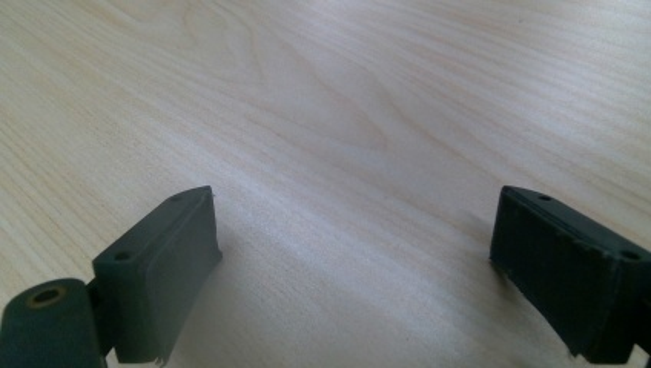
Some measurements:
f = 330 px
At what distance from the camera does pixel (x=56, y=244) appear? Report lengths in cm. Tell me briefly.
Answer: Around 13.9 centimetres.
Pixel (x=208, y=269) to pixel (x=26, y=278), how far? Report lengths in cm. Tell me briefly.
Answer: Straight line: 9.4 centimetres.
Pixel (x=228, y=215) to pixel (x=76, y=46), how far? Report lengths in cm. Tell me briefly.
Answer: approx 15.8 centimetres
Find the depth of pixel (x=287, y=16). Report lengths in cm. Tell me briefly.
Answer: It's about 20.2 centimetres away.
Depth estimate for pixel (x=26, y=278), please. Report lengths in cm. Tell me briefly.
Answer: Somewhere near 13.2 centimetres.
